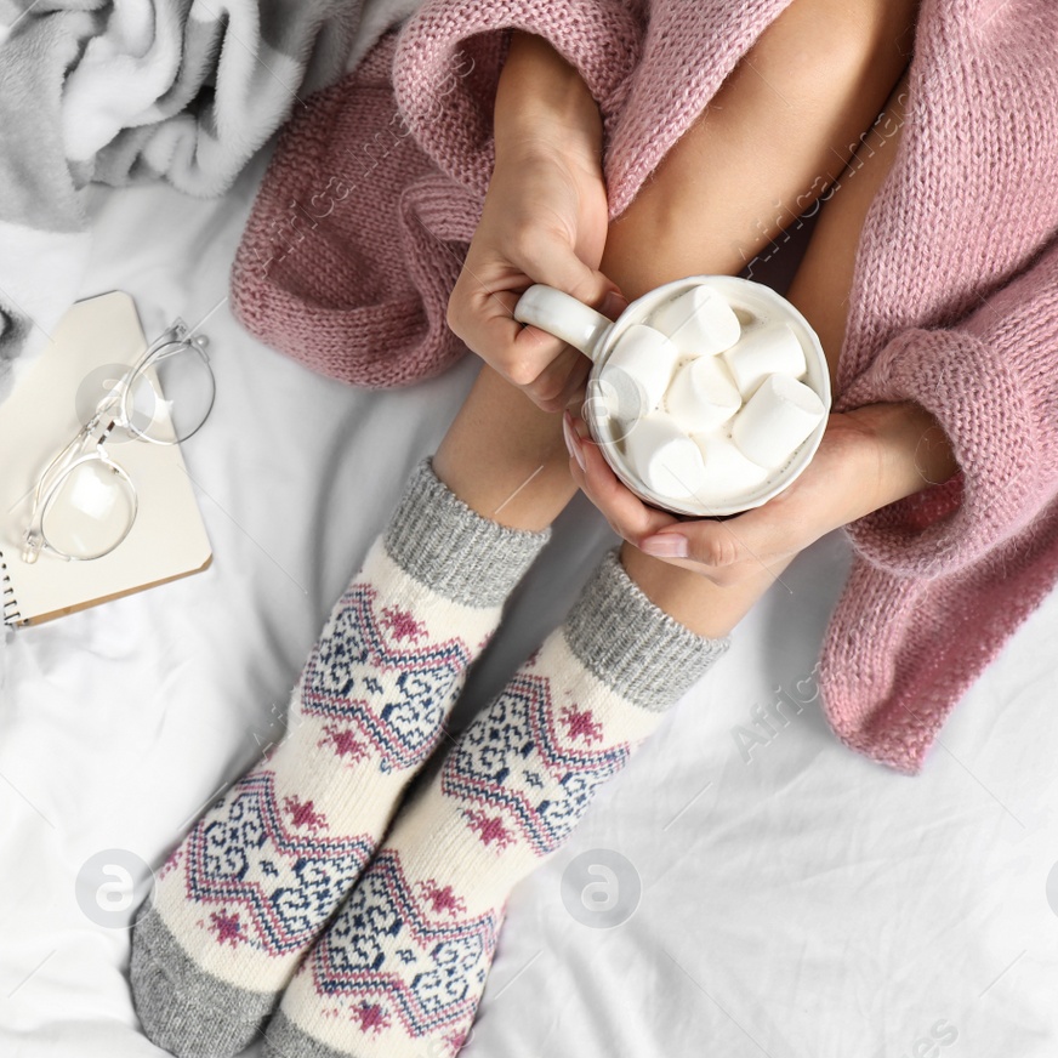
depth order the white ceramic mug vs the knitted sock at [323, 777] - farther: knitted sock
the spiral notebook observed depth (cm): 83.3
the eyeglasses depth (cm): 82.5
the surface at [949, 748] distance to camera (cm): 76.2
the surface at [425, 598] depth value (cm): 77.0
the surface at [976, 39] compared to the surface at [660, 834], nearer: surface at [976, 39]
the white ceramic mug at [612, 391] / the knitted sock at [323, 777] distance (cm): 26.0
